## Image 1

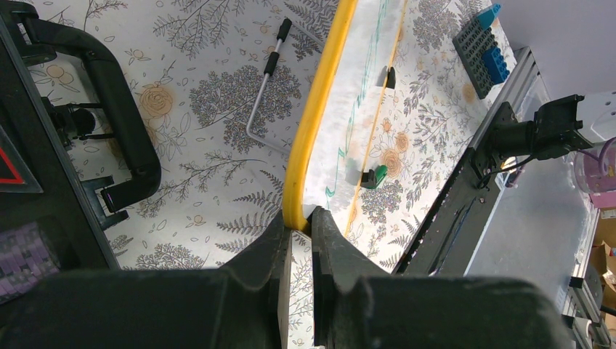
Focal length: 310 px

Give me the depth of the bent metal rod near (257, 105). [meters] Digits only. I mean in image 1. 0.338
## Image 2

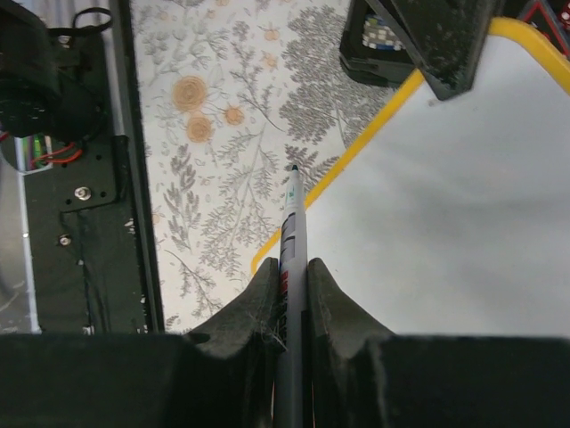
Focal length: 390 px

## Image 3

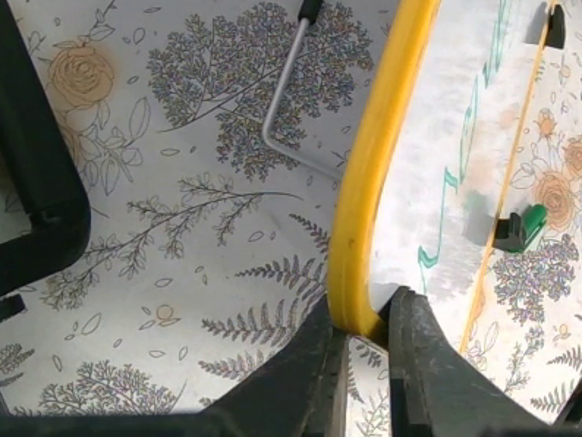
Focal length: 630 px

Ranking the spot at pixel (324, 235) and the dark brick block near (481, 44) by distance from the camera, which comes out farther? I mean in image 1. dark brick block near (481, 44)
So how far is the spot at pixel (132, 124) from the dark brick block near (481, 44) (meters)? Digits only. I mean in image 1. 0.635
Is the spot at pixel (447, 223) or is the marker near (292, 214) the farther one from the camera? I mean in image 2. spot at pixel (447, 223)
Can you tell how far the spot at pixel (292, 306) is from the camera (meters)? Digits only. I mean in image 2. 0.114
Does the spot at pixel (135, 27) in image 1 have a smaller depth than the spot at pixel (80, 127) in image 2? yep
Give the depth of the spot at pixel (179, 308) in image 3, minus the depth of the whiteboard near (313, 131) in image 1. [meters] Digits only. 0.208
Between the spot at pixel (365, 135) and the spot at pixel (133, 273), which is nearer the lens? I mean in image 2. spot at pixel (365, 135)
